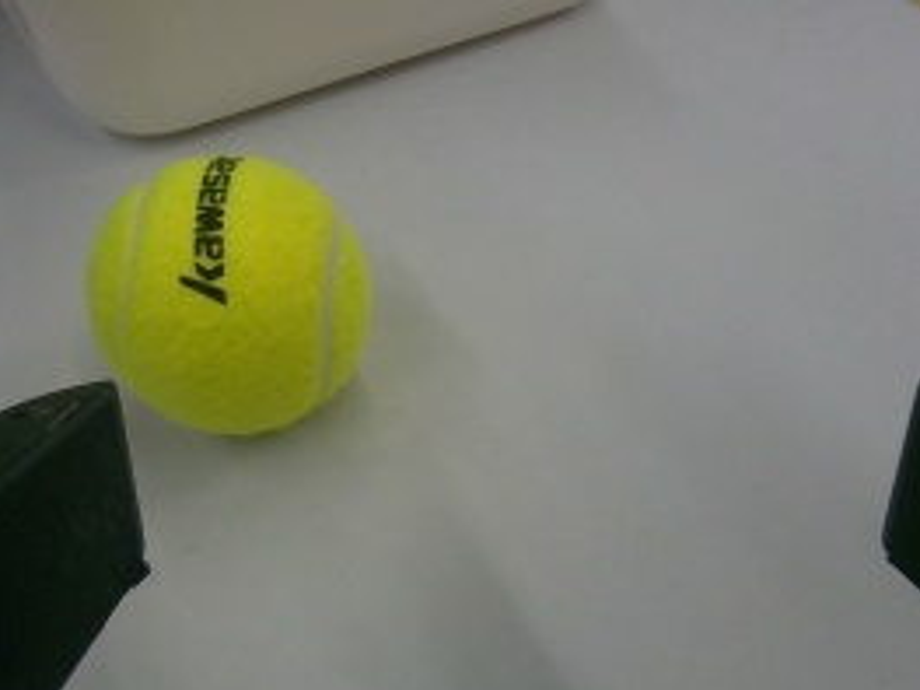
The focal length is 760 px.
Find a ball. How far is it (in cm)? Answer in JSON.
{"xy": [232, 295], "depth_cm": 15.8}
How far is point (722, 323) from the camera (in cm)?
23.4
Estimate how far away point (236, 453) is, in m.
0.201
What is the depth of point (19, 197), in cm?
26.0
